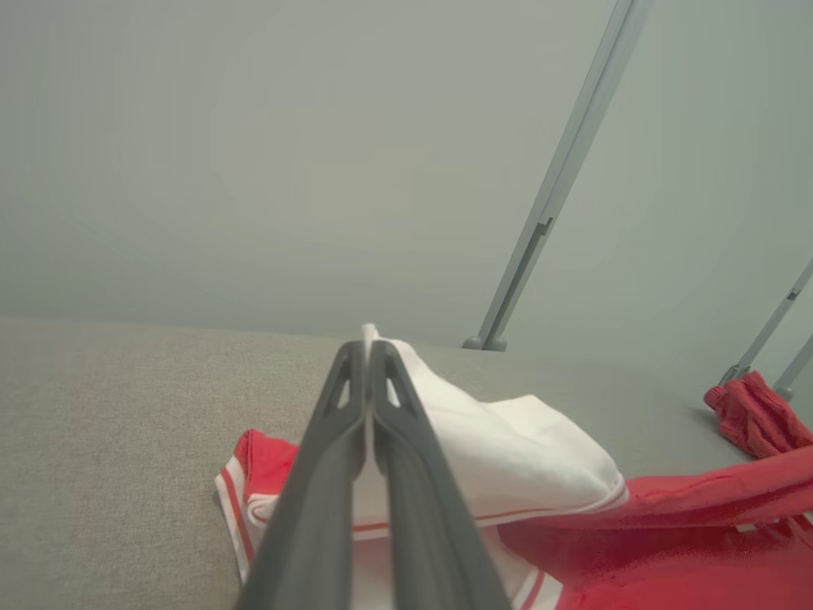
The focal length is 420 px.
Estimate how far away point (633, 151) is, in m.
0.764
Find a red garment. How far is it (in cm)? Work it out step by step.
Location: (760, 424)
Edge pixels: (733, 443), (784, 400)
Size in the image = sqrt((784 - 733)**2 + (443 - 400)**2) = 67 px
Actual size ~ 6.7 cm
Depth = focal length * actual size / size in the image = 420 * 6.7 / 67 = 42.0 cm
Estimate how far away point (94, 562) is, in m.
0.167
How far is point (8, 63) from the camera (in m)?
0.428
